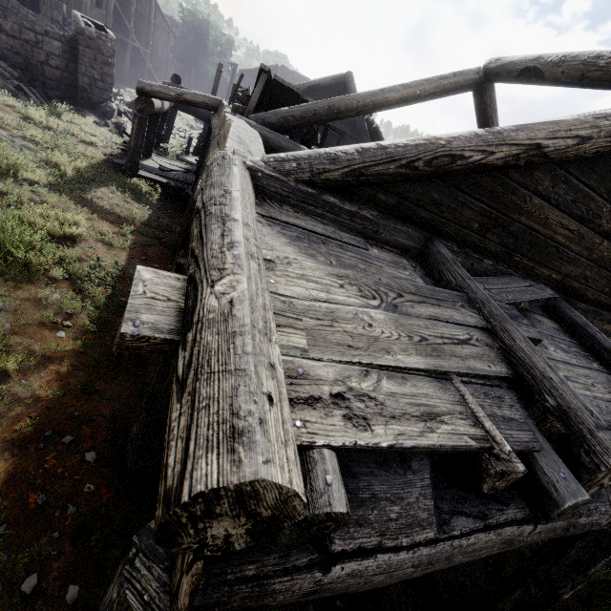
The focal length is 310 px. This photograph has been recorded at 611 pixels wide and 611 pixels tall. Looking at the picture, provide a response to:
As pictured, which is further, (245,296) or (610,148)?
(610,148)

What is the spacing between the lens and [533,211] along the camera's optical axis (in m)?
3.41

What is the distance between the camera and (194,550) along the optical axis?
0.94 metres

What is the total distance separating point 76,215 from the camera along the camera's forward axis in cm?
671

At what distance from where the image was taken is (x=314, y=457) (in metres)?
1.12

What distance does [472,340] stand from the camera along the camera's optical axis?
220cm

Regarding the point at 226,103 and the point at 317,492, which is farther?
the point at 226,103

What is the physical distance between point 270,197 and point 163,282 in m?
1.39

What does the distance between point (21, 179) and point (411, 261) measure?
8.67m

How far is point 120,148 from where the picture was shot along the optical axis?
472 inches

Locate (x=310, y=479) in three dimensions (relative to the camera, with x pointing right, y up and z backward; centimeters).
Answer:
(2, -61, -106)

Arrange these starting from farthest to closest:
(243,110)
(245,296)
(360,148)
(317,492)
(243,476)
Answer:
(243,110) > (360,148) > (245,296) > (317,492) > (243,476)

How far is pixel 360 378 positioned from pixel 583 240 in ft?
13.7

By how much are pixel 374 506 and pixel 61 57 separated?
1897 centimetres

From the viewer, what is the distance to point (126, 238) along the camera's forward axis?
6965mm

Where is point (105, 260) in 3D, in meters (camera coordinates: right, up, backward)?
(-3.80, 0.86, -5.80)

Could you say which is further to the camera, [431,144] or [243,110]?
[243,110]

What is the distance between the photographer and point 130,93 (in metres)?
29.7

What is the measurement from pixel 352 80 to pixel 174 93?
835cm

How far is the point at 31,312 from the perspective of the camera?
13.9 feet

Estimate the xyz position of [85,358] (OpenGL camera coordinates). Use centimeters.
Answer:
(-301, -73, -418)

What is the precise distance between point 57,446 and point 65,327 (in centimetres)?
174

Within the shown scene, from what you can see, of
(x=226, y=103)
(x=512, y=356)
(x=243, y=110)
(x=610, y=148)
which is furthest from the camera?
(x=226, y=103)
